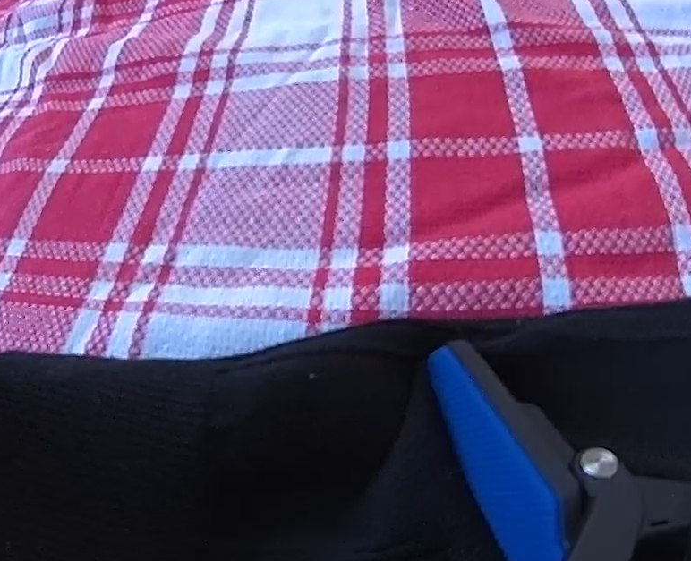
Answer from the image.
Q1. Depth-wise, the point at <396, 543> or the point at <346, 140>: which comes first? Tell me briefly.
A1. The closer one is the point at <396, 543>.

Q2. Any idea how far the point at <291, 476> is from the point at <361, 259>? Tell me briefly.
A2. ~2.3 inches

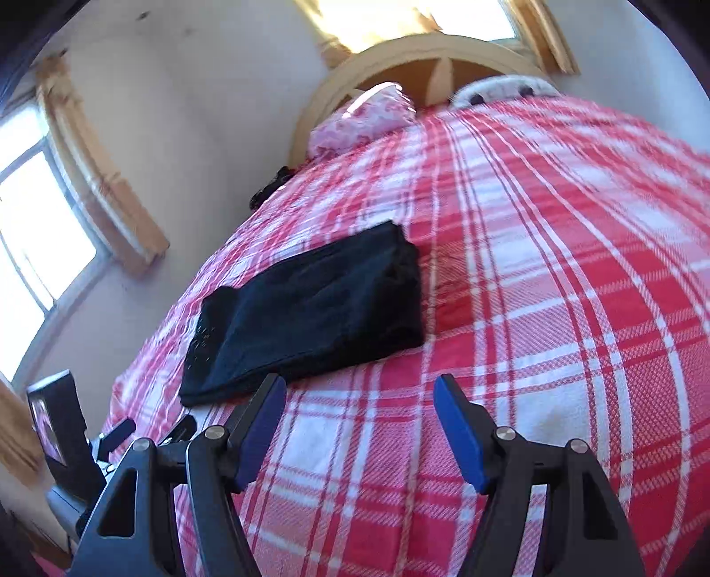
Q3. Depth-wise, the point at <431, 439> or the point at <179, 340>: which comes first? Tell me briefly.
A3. The closer one is the point at <431, 439>.

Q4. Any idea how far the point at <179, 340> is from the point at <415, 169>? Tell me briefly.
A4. ~22.7 inches

